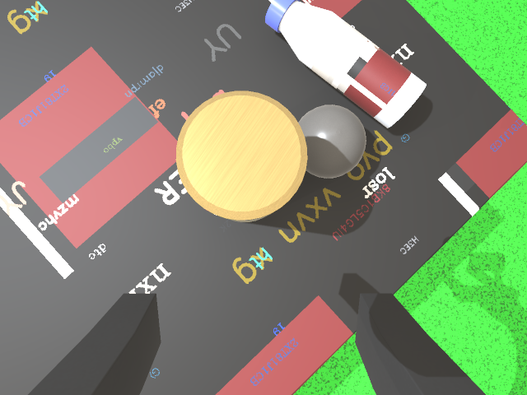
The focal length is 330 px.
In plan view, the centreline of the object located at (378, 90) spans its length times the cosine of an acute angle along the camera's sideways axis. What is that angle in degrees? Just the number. 38
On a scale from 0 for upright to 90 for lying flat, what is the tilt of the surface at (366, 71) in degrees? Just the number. 67
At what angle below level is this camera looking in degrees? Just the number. 85
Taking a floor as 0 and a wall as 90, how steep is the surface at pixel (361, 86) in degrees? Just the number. 53
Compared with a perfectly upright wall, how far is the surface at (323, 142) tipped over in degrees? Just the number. 65
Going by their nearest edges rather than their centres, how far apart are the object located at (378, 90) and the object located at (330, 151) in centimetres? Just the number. 1.6
